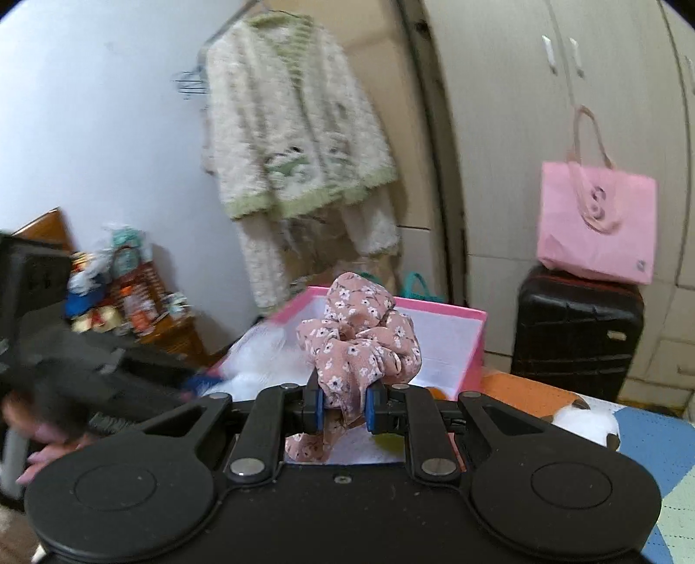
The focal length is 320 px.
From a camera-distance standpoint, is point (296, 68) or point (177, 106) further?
point (177, 106)

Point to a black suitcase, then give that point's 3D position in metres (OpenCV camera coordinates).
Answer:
[574, 334], at (0.551, 0.082, 0.622)

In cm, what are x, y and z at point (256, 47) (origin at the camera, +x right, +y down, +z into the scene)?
(-23.8, -70.0, 66.7)

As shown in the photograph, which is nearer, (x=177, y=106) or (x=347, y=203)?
(x=347, y=203)

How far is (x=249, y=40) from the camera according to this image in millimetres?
649

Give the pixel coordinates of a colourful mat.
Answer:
(652, 438)

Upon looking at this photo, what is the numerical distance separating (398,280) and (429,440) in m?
1.28

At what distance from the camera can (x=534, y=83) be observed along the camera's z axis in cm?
56.7

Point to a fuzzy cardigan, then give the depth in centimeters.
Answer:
(296, 130), 79.6 centimeters

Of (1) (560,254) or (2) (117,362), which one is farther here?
(1) (560,254)

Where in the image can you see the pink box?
[471, 347]

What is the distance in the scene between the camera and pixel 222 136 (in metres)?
0.72

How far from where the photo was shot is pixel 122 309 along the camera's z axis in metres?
0.98

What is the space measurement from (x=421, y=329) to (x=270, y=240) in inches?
27.65

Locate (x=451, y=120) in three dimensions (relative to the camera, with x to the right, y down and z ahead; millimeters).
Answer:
(309, -509, 778)

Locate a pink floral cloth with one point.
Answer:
(363, 339)

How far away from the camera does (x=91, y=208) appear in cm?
95.0

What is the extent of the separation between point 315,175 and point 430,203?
439 millimetres

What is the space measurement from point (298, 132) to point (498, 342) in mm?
939

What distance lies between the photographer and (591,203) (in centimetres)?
56.5

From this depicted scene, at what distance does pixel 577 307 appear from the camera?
0.60 meters

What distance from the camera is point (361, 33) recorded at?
832mm
